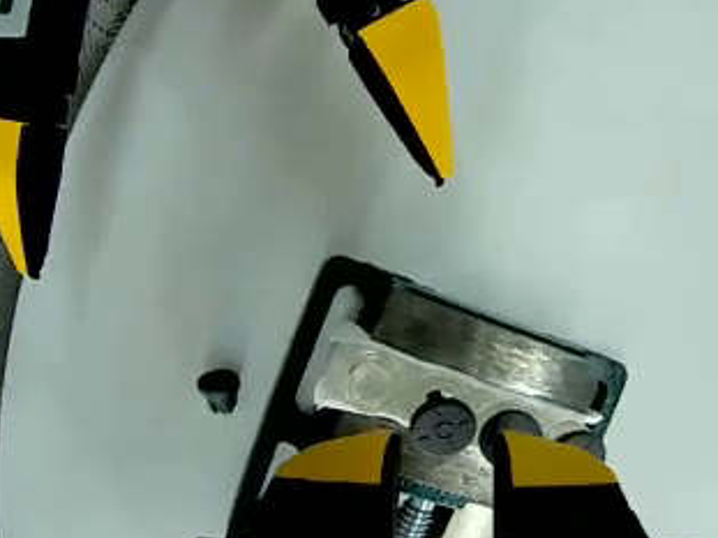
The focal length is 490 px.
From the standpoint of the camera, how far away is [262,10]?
21.0 centimetres

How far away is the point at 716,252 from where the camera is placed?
0.186m

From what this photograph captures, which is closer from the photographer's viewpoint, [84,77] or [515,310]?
[515,310]

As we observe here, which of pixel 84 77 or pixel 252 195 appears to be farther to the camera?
pixel 84 77

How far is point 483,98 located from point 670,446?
0.617 feet

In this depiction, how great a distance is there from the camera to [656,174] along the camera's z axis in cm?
19.0

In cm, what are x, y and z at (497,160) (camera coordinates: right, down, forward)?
(5.9, -4.6, 19.8)

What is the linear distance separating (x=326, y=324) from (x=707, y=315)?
175 mm

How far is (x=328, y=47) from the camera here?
0.206m

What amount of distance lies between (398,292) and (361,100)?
94 millimetres

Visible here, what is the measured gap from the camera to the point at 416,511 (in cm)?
16.1

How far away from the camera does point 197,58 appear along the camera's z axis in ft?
0.697

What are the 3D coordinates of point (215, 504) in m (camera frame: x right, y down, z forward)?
(-0.071, 0.112, 0.207)

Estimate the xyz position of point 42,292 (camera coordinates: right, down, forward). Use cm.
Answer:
(-16.7, 1.9, 21.8)

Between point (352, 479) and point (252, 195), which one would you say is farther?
point (252, 195)

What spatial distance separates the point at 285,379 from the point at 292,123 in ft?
0.359

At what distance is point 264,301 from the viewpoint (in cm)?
20.6

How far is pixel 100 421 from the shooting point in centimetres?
21.3

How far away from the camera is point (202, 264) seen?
20.9 cm

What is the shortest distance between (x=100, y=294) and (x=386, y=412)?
150 millimetres

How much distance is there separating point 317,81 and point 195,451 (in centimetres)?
17.7

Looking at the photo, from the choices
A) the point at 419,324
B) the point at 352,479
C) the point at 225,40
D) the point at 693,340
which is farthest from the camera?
the point at 225,40

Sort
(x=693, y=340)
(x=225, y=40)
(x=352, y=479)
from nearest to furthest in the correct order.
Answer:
(x=352, y=479)
(x=693, y=340)
(x=225, y=40)
